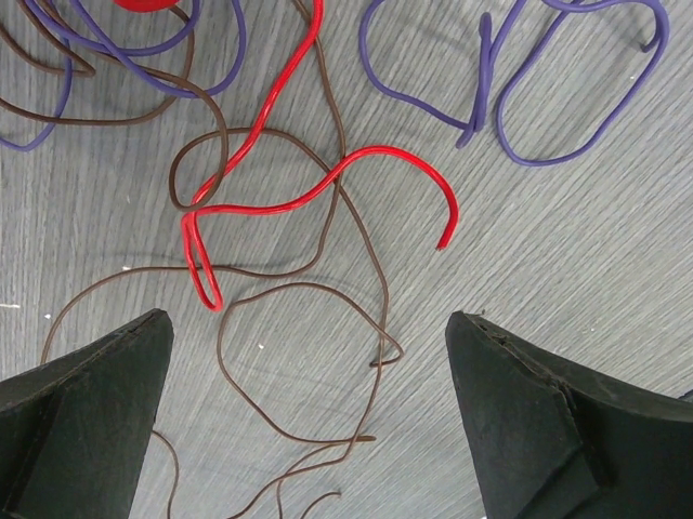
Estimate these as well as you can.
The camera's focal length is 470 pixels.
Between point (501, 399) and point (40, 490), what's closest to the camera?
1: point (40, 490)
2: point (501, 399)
1
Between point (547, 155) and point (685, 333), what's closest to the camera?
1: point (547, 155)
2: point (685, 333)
1
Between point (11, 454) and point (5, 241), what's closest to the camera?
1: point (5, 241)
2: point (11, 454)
2
